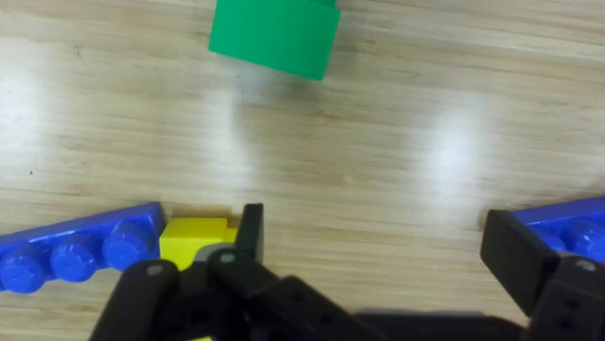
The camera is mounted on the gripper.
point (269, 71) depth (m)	0.25
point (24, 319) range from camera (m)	0.29
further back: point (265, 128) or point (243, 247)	point (265, 128)
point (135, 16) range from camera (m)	0.24
